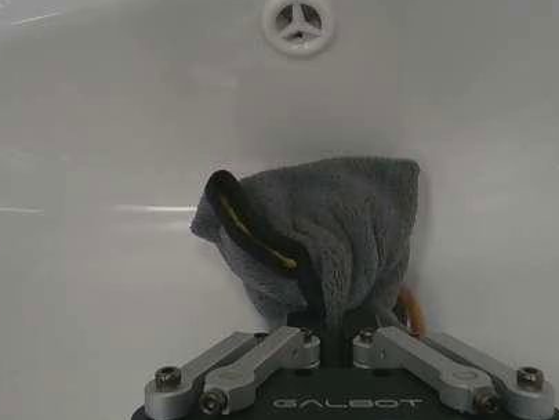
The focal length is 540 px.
how far past the spot at [229, 72] is the spot at [42, 245], depth-wise
Answer: approximately 4.3 centimetres
Give me the range from the camera to the spot at [536, 26].
Answer: approximately 19.8 centimetres
Given 10 centimetres, is the spot at [279, 37] nearer the camera than that? Yes or no?
Answer: no
Is the spot at [287, 346] at a shallower depth than the spot at [407, 165]? Yes or no?
Answer: yes
In the actual world, the spot at [229, 72] is how far from the spot at [42, 245]?
Answer: approximately 13.0 centimetres
Has the spot at [32, 318] got more than 20 centimetres of space between it and the camera? Yes or no?
Answer: yes
Estimate how far the spot at [536, 26] lies from the spot at [279, 37] in the physical scene.
Answer: approximately 10.0 centimetres
